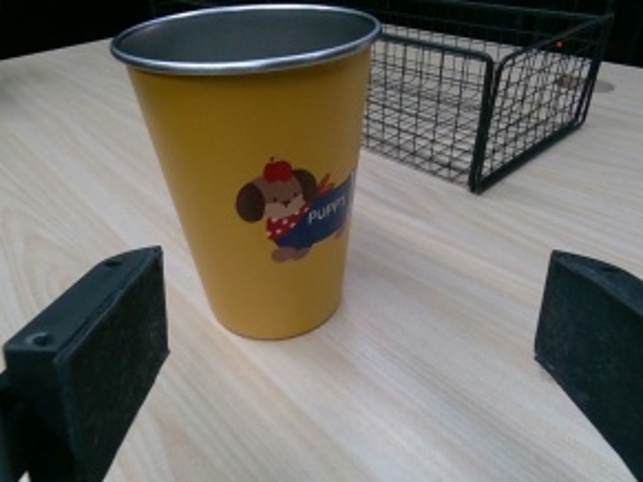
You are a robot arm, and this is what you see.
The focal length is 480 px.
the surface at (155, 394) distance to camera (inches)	6.8
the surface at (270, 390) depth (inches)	6.9
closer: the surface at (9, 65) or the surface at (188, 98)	surface at (188, 98)
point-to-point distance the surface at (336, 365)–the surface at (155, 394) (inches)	2.7
